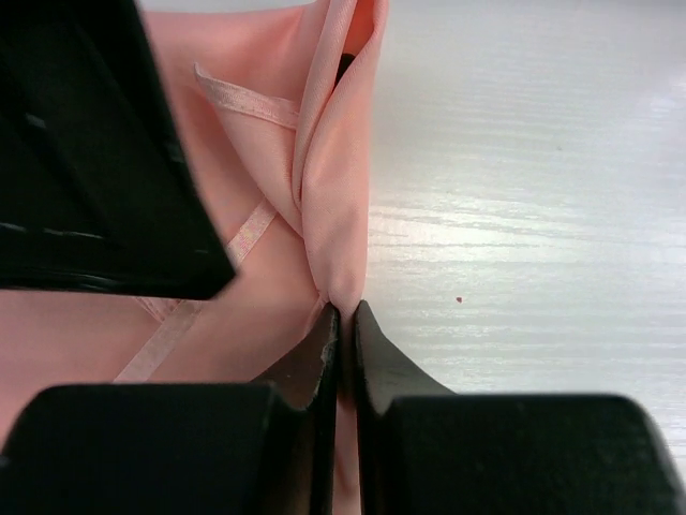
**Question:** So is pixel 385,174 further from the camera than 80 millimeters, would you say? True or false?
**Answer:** True.

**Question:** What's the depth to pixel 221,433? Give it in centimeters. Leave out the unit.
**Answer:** 3.1

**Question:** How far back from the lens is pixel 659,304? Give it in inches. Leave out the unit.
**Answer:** 6.3

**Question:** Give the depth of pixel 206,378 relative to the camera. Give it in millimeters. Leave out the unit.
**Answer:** 151

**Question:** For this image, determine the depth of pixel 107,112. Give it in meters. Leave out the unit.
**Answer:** 0.081

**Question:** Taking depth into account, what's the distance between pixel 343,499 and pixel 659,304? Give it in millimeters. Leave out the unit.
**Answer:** 138

